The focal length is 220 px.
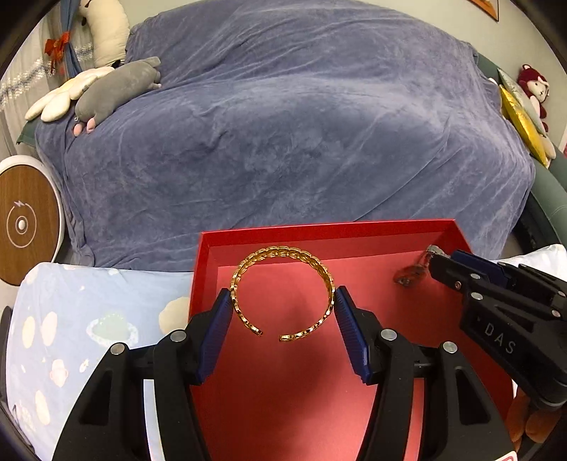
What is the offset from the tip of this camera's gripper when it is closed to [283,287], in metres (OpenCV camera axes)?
(-0.001, 0.008, 0.056)

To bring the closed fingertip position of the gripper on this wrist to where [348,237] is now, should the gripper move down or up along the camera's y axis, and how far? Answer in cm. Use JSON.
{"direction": "up", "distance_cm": 3.6}

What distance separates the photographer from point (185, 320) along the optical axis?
0.167 meters

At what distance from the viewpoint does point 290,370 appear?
0.145 metres

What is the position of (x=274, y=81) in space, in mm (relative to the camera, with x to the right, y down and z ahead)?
(-35, -519, 592)

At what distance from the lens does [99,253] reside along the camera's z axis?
2.277ft

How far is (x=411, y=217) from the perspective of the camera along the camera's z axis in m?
0.621

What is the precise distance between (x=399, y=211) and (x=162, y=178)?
0.742m

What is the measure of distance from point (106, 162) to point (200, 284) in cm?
70.8

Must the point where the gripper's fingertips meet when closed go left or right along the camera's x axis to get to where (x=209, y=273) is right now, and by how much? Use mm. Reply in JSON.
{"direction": "left", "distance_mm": 62}

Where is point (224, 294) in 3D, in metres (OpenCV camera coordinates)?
(-0.031, 0.029, 0.109)

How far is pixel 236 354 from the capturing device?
15.1 centimetres

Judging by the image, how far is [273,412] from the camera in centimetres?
12.4

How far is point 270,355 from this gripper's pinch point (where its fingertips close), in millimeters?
60

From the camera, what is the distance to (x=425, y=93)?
24.25 inches

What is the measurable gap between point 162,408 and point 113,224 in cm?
89.4

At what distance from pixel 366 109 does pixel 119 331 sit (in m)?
0.671

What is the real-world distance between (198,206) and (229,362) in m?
0.593

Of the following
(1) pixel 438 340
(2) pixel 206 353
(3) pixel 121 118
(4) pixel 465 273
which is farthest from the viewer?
(3) pixel 121 118

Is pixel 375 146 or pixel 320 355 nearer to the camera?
pixel 320 355

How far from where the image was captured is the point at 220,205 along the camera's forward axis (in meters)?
0.653

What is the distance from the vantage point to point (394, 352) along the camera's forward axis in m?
0.062

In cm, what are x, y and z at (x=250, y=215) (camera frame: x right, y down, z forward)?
(-10.4, -6.9, 66.1)

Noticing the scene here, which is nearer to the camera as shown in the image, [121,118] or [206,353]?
[206,353]

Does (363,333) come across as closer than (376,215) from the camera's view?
Yes

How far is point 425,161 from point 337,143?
11.07 inches

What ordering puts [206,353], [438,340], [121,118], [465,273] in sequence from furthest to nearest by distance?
[121,118]
[438,340]
[465,273]
[206,353]
